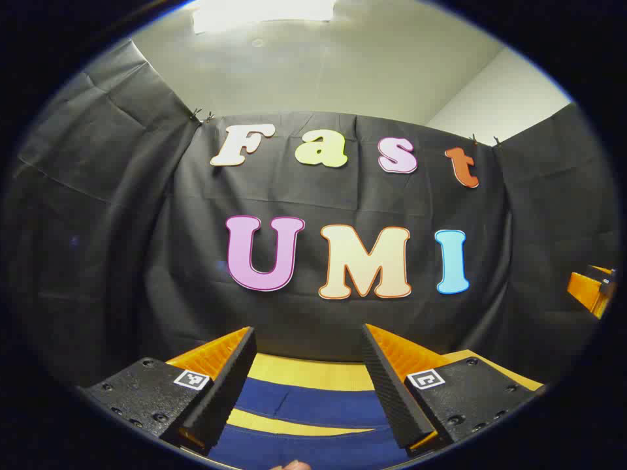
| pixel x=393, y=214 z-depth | 30 in |
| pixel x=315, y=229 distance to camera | 29 in |
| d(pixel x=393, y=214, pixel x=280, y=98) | 62 in |
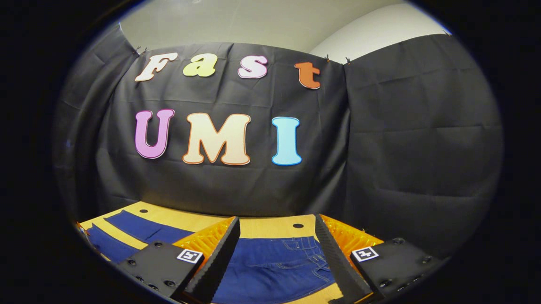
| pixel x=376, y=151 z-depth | 29 in |
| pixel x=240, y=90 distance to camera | 29 in |
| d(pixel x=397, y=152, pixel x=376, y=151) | 6 in |
